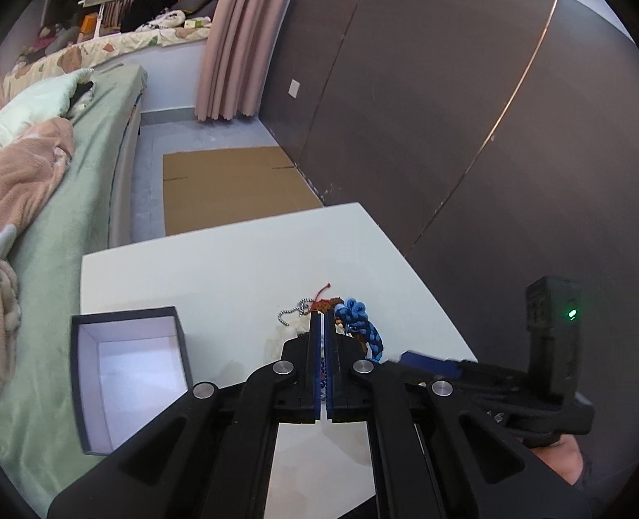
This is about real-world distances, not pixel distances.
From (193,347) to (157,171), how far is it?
1131 mm

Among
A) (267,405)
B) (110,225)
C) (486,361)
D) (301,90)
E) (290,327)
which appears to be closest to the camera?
(267,405)

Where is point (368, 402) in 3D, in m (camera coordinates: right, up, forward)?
(0.015, -0.044, 0.068)

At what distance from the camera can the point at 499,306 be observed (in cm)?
56.1

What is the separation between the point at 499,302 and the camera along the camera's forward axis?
0.559m

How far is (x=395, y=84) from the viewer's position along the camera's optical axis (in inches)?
26.34

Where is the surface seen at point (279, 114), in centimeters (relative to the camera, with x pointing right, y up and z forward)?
(-24.3, 86.9, 133.1)

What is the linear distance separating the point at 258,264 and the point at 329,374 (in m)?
0.240

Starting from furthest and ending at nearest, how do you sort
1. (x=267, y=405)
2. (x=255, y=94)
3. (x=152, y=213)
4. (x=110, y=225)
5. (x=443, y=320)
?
(x=255, y=94)
(x=152, y=213)
(x=110, y=225)
(x=443, y=320)
(x=267, y=405)

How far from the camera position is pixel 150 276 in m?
0.244

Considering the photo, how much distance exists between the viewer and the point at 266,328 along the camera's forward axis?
25.7 cm

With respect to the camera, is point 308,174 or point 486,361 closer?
point 486,361

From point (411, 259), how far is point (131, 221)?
1046 mm

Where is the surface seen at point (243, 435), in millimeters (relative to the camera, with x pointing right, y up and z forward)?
(-19, -44, 50)

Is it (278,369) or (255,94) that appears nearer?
(278,369)

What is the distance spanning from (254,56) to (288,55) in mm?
215

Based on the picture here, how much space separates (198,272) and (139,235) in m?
0.720

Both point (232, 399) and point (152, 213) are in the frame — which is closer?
point (232, 399)

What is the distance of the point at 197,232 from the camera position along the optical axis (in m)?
0.304

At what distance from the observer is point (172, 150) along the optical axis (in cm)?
111.7

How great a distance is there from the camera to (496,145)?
47.5 cm

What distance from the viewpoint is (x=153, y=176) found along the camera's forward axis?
96.3 cm

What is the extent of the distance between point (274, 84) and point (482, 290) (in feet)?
5.152
